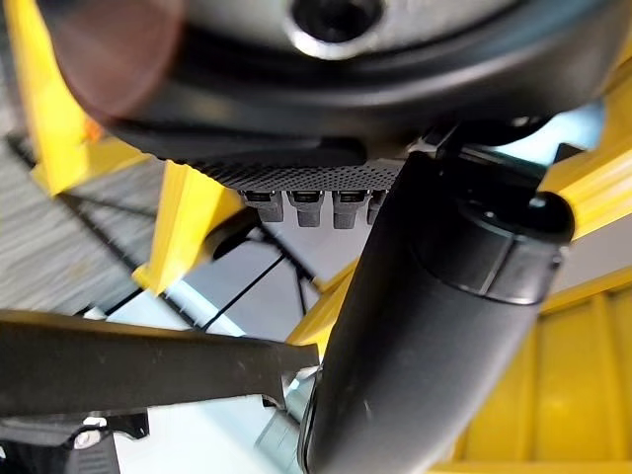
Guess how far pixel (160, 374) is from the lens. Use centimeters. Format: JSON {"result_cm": 10.4}
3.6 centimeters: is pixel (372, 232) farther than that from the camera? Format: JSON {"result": true}
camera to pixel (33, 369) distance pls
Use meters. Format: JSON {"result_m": 0.069}
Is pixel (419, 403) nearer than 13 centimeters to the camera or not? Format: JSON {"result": true}
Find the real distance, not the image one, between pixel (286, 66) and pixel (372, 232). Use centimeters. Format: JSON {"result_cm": 3.4}
